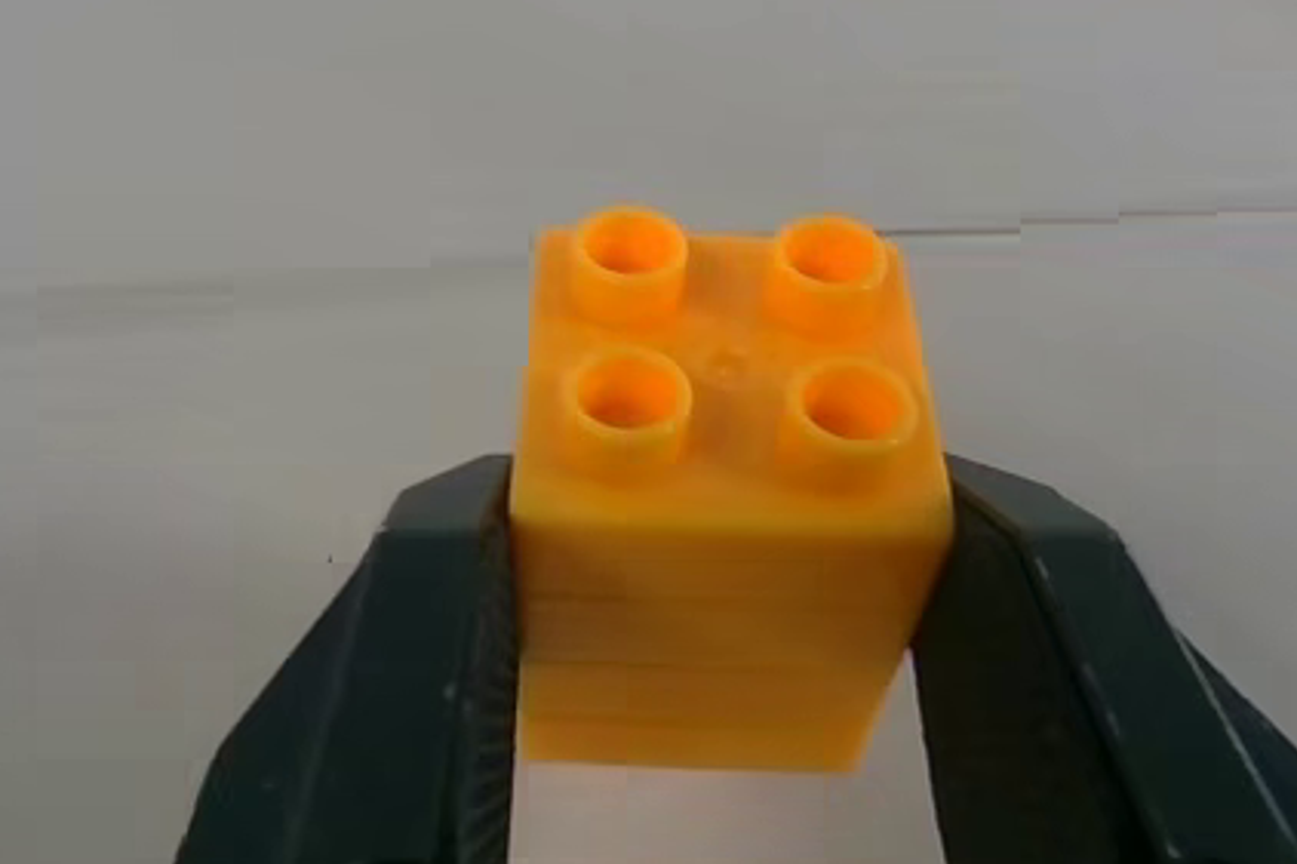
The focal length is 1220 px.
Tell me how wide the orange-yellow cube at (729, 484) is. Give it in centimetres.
Roughly 3.1 cm
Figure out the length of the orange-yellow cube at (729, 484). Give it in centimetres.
Roughly 4.5 cm
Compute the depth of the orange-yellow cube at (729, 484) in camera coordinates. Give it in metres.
Roughly 0.086 m
